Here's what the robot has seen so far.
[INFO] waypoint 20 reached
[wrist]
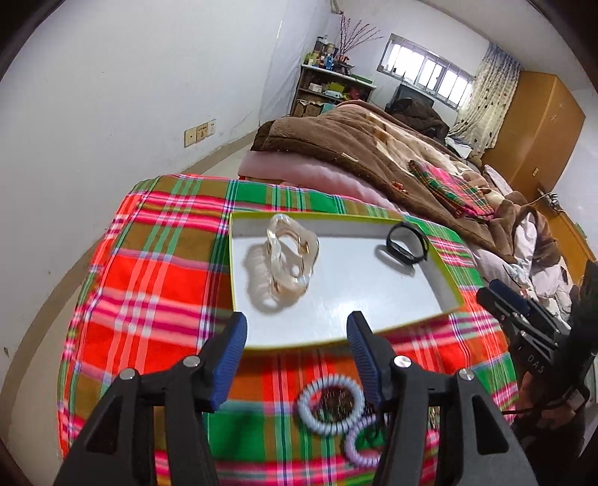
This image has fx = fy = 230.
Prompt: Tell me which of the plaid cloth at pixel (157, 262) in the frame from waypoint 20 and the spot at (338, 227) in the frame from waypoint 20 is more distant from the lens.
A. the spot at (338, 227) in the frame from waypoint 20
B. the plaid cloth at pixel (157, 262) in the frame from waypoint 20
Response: A

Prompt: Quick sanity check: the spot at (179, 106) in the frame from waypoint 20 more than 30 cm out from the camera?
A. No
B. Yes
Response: B

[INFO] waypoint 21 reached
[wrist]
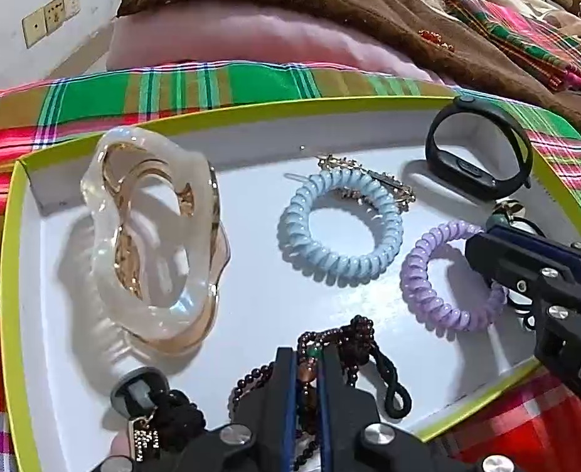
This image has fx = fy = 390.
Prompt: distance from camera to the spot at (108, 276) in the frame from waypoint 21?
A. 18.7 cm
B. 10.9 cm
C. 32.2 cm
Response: B

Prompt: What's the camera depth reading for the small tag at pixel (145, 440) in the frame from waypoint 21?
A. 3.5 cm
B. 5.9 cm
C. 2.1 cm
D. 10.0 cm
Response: D

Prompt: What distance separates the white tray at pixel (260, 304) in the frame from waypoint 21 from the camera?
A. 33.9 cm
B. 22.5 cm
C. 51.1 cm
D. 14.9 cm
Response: D

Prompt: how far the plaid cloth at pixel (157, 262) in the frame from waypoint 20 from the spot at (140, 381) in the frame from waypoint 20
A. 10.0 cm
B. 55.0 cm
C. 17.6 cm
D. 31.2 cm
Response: C

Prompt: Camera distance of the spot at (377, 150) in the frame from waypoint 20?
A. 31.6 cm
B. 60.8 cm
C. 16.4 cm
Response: B

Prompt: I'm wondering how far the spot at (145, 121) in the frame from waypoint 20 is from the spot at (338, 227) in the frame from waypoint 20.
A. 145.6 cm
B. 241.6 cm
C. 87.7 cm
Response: C

